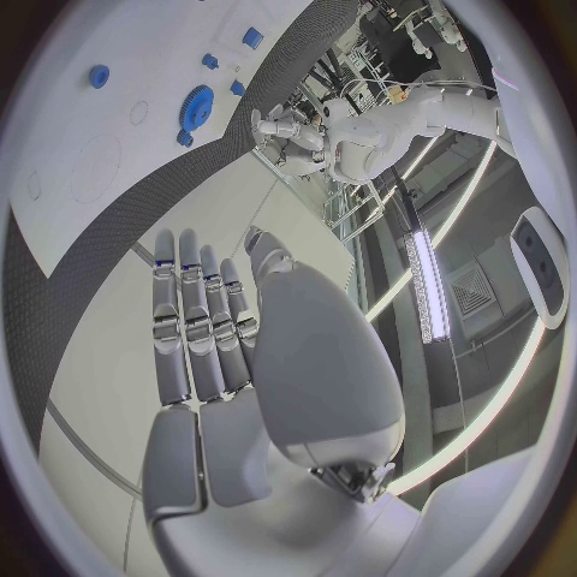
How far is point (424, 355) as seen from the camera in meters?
1.607

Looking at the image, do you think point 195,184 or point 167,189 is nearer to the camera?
point 167,189

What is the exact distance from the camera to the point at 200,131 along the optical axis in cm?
22.3

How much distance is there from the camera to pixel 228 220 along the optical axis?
116.6cm

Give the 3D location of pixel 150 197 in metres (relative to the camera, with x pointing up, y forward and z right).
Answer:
(0.129, 0.215, -0.236)

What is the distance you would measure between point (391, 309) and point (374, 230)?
1492 mm

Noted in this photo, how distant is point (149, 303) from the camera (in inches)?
28.80

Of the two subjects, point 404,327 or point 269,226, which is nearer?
point 269,226

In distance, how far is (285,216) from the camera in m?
1.350

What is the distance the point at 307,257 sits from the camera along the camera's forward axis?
1379mm

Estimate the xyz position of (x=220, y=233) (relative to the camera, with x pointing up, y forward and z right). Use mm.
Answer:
(326, 1133, -468)

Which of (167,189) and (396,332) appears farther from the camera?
(396,332)

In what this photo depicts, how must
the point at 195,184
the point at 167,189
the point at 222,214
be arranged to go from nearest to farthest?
the point at 167,189, the point at 195,184, the point at 222,214

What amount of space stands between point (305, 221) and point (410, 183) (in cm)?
381.3

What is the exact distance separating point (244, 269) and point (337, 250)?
85.1cm

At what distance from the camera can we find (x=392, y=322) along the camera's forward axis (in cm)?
214.1

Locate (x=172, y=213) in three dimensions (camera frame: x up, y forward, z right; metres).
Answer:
(0.398, 0.885, -0.734)

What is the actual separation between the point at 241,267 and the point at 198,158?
0.927 m

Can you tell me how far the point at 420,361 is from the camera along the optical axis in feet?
5.378

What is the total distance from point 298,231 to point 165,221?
1.027 meters

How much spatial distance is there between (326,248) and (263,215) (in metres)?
0.598

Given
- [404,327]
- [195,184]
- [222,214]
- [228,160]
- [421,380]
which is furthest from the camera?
[404,327]

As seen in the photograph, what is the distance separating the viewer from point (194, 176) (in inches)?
13.00
